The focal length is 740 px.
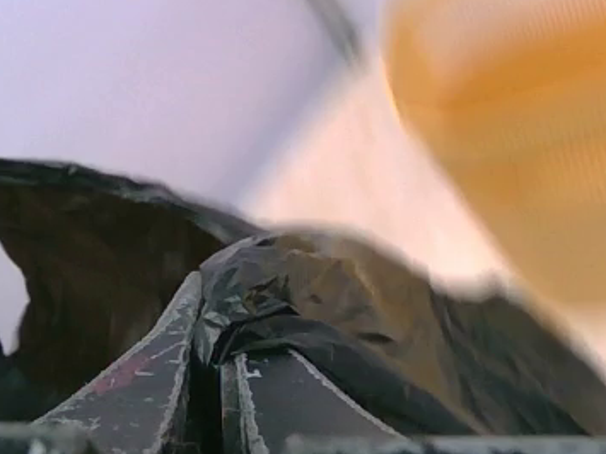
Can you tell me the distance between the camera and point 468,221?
918 mm

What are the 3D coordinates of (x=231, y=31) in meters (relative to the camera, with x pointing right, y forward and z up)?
(-0.105, 1.050, 0.283)

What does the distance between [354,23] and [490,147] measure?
671 millimetres

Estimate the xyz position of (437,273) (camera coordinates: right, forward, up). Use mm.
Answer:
(155, 888, -54)

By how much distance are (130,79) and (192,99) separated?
105 millimetres

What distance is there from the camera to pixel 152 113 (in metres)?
0.992

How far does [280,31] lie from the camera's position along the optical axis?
3.640 feet

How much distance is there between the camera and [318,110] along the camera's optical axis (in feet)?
3.935

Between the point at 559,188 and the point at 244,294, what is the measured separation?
470 mm

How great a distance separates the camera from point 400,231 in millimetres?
961

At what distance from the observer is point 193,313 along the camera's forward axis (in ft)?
0.376

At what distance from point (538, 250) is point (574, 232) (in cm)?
3.6

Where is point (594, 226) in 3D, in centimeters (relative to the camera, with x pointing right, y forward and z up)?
(21.9, 58.0, 0.2)

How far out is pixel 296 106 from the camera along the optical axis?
3.818 ft

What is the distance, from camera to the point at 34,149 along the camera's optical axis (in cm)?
88.8

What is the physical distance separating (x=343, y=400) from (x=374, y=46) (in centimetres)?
112.4

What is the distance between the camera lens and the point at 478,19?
705 mm

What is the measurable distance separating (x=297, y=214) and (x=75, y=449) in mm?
1046
